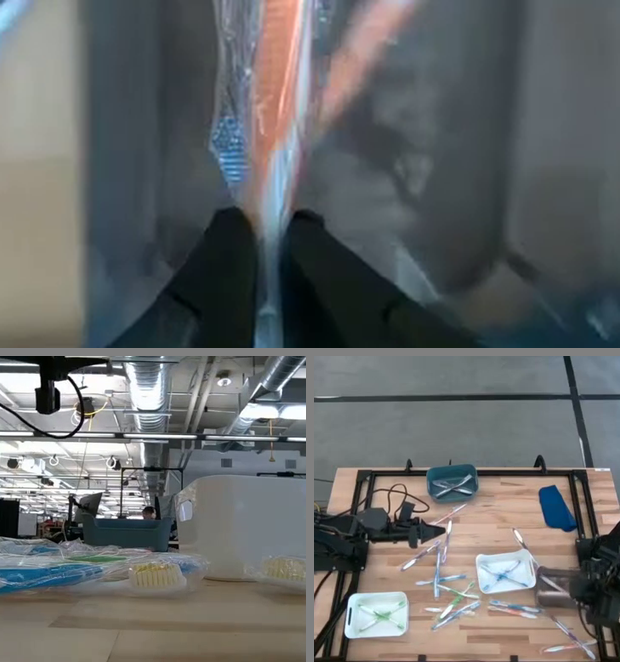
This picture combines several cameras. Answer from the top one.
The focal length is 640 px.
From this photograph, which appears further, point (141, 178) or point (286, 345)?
point (141, 178)

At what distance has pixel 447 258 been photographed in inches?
9.24

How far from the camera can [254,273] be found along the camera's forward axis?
0.272 ft

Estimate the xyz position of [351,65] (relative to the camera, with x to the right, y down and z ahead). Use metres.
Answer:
(0.013, -0.036, 0.215)

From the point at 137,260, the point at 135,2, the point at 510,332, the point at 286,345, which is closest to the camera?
the point at 286,345

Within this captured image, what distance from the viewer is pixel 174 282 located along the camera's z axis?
0.255 ft

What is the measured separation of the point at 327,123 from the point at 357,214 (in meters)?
0.033

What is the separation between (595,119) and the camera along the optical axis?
0.232m

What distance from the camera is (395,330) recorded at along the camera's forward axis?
0.227 ft

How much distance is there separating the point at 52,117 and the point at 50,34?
2.8 centimetres

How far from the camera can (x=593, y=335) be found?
0.794 ft

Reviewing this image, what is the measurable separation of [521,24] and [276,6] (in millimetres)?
139

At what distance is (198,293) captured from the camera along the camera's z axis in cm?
7.4

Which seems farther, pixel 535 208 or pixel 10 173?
pixel 535 208

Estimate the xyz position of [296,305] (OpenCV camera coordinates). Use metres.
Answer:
(-0.002, 0.017, 0.085)

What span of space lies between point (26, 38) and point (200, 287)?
155 mm

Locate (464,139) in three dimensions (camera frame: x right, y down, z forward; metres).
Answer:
(0.050, -0.012, 0.227)

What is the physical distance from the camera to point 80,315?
0.729ft

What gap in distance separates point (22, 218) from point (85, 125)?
0.040 meters

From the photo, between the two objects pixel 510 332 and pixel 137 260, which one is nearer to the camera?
pixel 137 260

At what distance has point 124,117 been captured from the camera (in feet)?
0.677

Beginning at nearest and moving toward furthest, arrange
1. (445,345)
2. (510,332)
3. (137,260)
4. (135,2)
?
(445,345) < (135,2) < (137,260) < (510,332)

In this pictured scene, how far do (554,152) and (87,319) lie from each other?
17.0 centimetres
